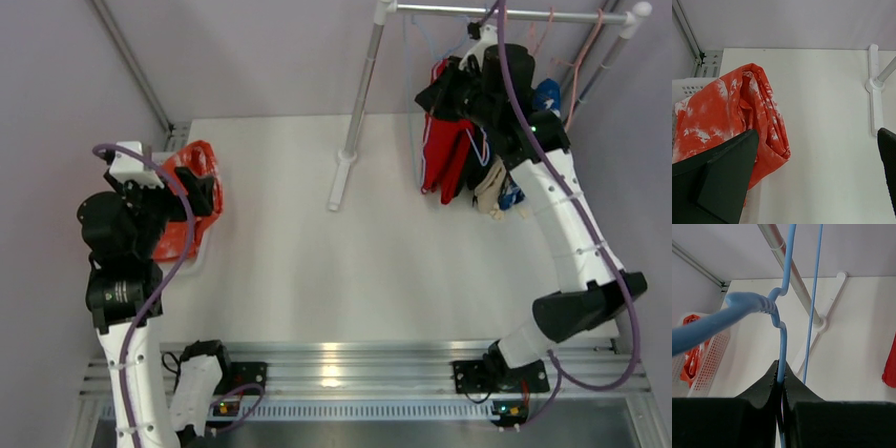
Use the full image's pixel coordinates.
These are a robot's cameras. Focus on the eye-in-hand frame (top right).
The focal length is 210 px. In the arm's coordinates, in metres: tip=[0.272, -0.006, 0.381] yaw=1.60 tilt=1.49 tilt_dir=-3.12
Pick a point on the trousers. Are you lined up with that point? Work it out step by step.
Trousers: at (727, 117)
Going straight down, the gripper lands at: (797, 213)
Offset right in the picture ≈ -0.148 m
Offset up in the picture ≈ 0.142 m
Picture right, in the arm's axes = (cos(yaw), sin(yaw)) = (cos(1.60), sin(1.60)) = (-0.029, 1.000)
Picture up, in the arm's axes = (-sin(yaw), cos(yaw)) = (-1.000, -0.029)
Move = offset right × picture right + offset up × picture up = -0.148 × (-0.029, 1.000) + 0.142 × (-1.000, -0.029) = (-0.138, -0.152) m
Target = tip + move = (0.272, -0.006) + (-0.138, -0.152) = (0.134, -0.158) m
Length of the move = √((-0.138)² + (-0.152)²) = 0.205 m
Lined up (within 0.02 m)? 0.205 ≥ 0.02, so no
